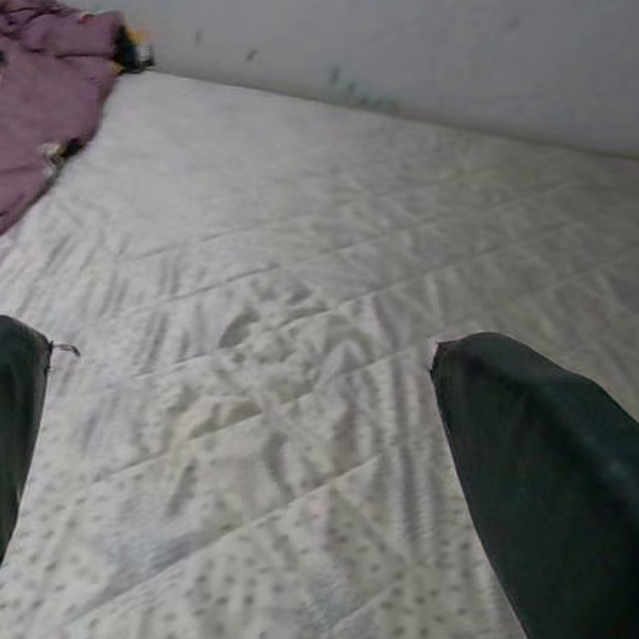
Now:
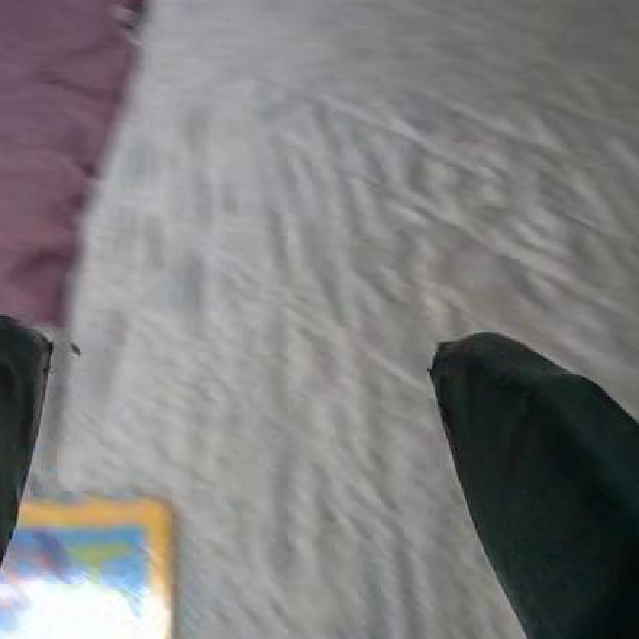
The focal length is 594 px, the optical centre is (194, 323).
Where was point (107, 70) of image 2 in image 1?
[12, 191]
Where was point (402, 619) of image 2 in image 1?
out of view
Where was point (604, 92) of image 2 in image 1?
[449, 296]
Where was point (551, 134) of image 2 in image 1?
[379, 323]
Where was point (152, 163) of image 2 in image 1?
[3, 276]
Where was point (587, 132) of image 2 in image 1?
[413, 329]
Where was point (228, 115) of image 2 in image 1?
[95, 249]
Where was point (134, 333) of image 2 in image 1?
out of view
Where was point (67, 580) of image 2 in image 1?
out of view
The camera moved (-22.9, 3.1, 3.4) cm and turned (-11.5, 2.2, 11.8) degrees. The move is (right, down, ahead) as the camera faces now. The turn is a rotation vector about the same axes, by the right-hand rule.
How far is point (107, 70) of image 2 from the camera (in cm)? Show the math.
In image 1: (12, 191)
Lens distortion: small
Corrected for the turn = (12, 191) rotated by (11.5, -2.2, -11.8) degrees = (-63, 103)
Disparity in x = -63 - 107 = -170 px
Pixels from centre = -63 - 194 = -257 px
Depth = (focal length × move right - pixels from centre × move ahead) / disparity = (594 × (-22.9) - (-257) × 3.4) / (-170) = (-13602.6 - (-873.8)) / (-170) = -12728.8 / (-170) = 74.9 cm
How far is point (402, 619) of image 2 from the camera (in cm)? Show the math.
In image 1: out of view, so can't triangulate
Depth ≈ 35.8 cm
